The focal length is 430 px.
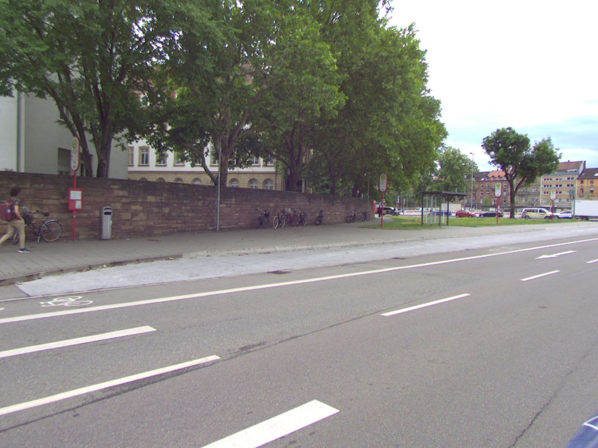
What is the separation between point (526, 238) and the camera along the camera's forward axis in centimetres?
2687

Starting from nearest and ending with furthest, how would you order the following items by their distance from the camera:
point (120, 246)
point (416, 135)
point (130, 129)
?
1. point (120, 246)
2. point (130, 129)
3. point (416, 135)

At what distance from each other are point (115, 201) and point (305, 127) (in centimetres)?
1842

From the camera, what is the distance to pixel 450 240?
23.3 metres

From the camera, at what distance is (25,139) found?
794 inches

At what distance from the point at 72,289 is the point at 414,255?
12.3 meters

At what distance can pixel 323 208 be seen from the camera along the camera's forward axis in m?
32.9

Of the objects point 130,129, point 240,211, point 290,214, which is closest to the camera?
point 130,129

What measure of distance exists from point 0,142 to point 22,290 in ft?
55.0

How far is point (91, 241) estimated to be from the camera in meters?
14.3

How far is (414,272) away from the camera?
1185cm

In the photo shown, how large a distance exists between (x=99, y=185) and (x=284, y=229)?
1088 cm

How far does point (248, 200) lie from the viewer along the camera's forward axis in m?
23.5

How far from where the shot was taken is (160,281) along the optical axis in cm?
928

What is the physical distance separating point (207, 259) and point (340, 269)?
13.1 ft

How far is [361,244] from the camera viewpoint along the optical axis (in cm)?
1942

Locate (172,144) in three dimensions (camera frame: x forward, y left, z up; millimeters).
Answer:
(22384, 6792, 4094)

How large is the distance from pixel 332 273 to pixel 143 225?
9647mm

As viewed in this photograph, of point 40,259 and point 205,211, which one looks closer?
point 40,259

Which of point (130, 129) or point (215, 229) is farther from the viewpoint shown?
point (215, 229)

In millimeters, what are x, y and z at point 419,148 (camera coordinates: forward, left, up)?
(31370, -8383, 5176)

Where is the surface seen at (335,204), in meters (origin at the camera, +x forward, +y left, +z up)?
(35.67, -2.92, 1.51)

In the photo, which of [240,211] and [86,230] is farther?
[240,211]
